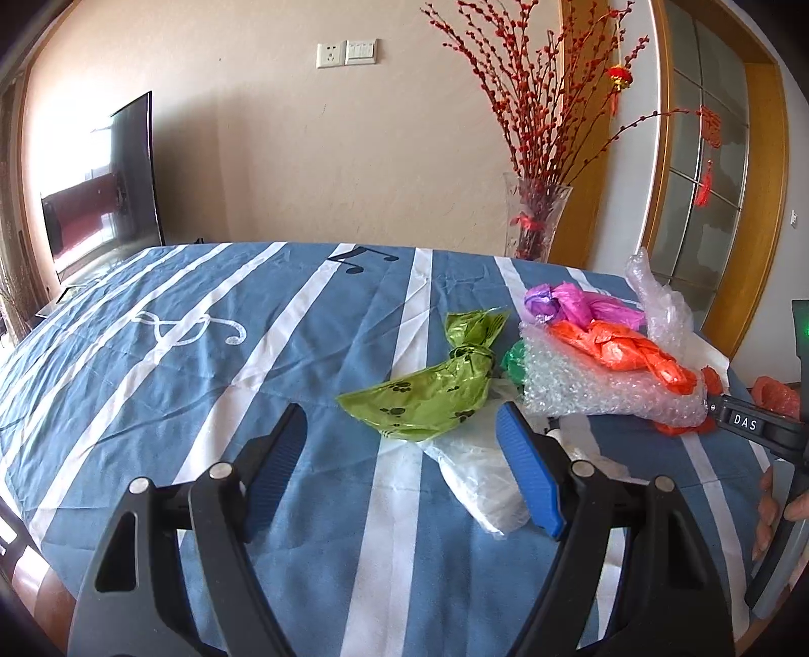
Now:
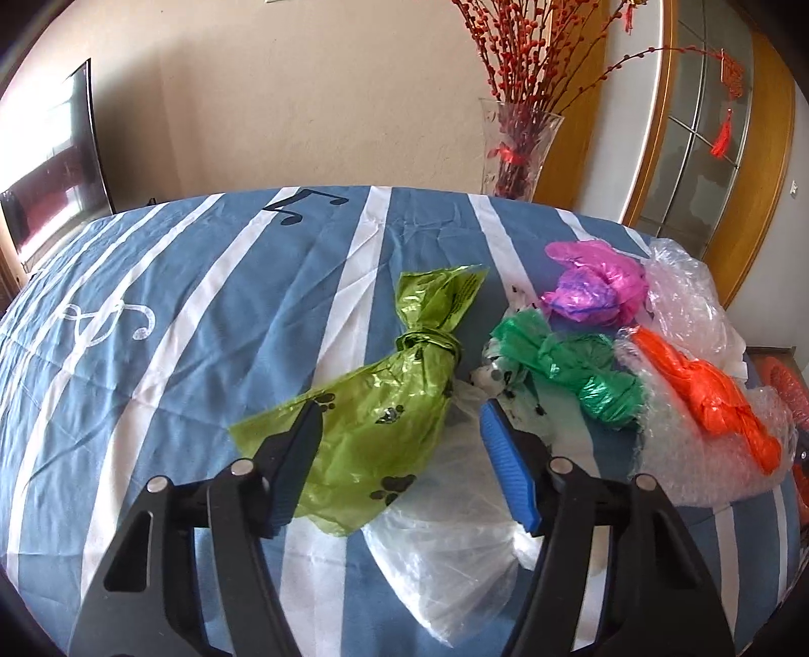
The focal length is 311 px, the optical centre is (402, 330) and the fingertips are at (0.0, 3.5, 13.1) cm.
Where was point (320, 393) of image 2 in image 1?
[400, 382]
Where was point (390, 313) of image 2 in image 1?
[441, 339]
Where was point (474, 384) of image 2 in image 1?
[504, 378]
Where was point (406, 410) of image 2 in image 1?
[461, 387]
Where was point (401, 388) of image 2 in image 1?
[457, 378]
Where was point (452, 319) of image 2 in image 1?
[487, 341]
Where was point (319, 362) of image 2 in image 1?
[394, 366]
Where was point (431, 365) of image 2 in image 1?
[476, 362]
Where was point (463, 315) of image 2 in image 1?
[495, 338]
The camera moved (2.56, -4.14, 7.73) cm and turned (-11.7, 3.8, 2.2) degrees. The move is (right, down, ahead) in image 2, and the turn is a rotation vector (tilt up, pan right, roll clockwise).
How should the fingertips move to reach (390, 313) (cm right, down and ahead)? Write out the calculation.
In image 1: (441, 339)
Lens distortion: small
Without the rotation = (441, 339) rotated by (11.7, -3.8, -2.2) degrees = (420, 274)
Shift in y = 274 - 313 = -39 px
Pixels from centre = 274 - 330 = -56 px
Depth = (focal length * move down - pixels from centre * move ahead) / shift = (311 * (-4.14) - (-56) * 7.73) / (-39) = (-1287.54 - (-432.88)) / (-39) = -854.66 / (-39) = 21.9 cm
Right of the camera = (x - centre x) * depth / focal length = (390 - 402) * 21.9 / 311 = -0.8 cm
Down from the camera = (y - centre y) * depth / focal length = (313 - 330) * 21.9 / 311 = -1.2 cm
From the fingertips = (right, down, depth) - fingertips = (-0.8, -1.2, 21.9) - (0.0, 3.5, 13.1) = (-0.8, -4.7, 8.8) cm
Between the fingers? no
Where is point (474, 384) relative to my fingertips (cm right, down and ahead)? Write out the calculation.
In image 1: (504, 378)
Lens distortion: small
Without the rotation = (504, 378) rotated by (11.7, -3.8, -2.2) degrees = (481, 310)
Shift in y = 310 - 384 = -74 px
Pixels from centre = 310 - 330 = -20 px
Depth = (focal length * move down - pixels from centre * move ahead) / shift = (311 * (-4.14) - (-20) * 7.73) / (-74) = (-1287.54 - (-154.6)) / (-74) = -1132.94 / (-74) = 15.3 cm
Right of the camera = (x - centre x) * depth / focal length = (474 - 402) * 15.3 / 311 = 3.5 cm
Down from the camera = (y - centre y) * depth / focal length = (384 - 330) * 15.3 / 311 = 2.7 cm
From the fingertips = (right, down, depth) - fingertips = (3.5, 2.7, 15.3) - (0.0, 3.5, 13.1) = (3.5, -0.8, 2.2) cm
Between the fingers? no
